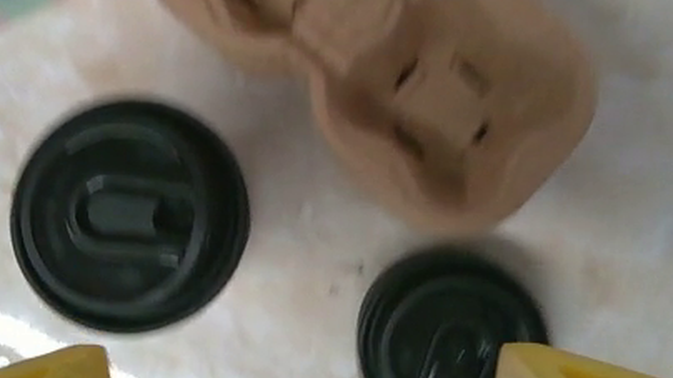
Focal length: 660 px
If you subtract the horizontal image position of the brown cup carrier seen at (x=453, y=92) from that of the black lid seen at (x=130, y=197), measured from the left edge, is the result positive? no
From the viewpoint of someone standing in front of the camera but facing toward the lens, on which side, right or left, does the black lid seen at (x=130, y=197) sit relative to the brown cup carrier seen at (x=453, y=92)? right
